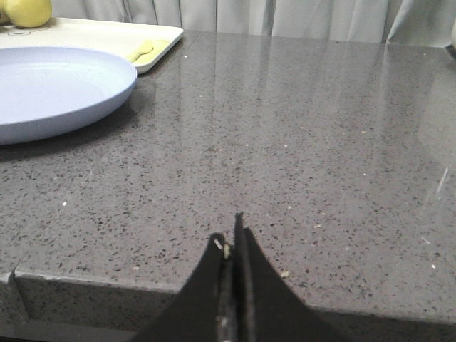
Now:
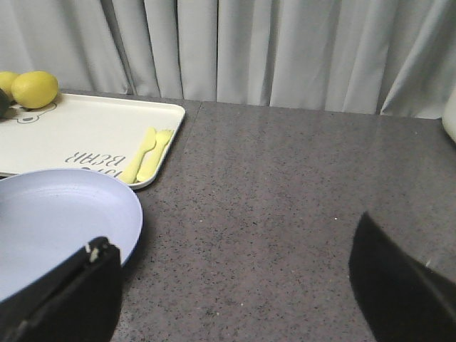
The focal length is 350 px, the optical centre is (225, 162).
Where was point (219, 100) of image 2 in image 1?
[219, 30]
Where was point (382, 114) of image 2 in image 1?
[388, 43]
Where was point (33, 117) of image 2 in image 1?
[25, 33]
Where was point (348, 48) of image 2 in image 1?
out of view
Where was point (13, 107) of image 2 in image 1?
[6, 27]
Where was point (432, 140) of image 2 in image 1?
[441, 59]
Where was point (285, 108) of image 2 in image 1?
[288, 38]
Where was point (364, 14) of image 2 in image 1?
out of view
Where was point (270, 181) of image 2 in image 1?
[274, 76]
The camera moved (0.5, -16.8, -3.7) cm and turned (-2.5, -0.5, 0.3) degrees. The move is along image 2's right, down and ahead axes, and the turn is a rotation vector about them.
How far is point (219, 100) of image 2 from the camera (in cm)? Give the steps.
Match in image 1: (219, 30)
Lens distortion: small
With the camera's turn undone = (219, 30) rotated by (2.5, 0.5, -0.3) degrees = (221, 12)
Shift in y = 12 - 100 = -88 px
Pixels from centre = 12 - 162 = -150 px
Depth = (focal length · move down - pixels from centre · move ahead) / shift = (350 · (-16.8) - (-150) · (-3.7)) / (-88) = (-5880 - 555) / (-88) = -6435 / (-88) = 73.1 cm
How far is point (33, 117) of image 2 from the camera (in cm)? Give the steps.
Match in image 1: (25, 33)
Lens distortion: small
With the camera's turn undone = (25, 33) rotated by (2.5, 0.5, -0.3) degrees = (25, 17)
Shift in y = 17 - 117 = -100 px
Pixels from centre = 17 - 162 = -145 px
Depth = (focal length · move down - pixels from centre · move ahead) / shift = (350 · (-16.8) - (-145) · (-3.7)) / (-100) = (-5880 - 536.5) / (-100) = -6416.5 / (-100) = 64.2 cm
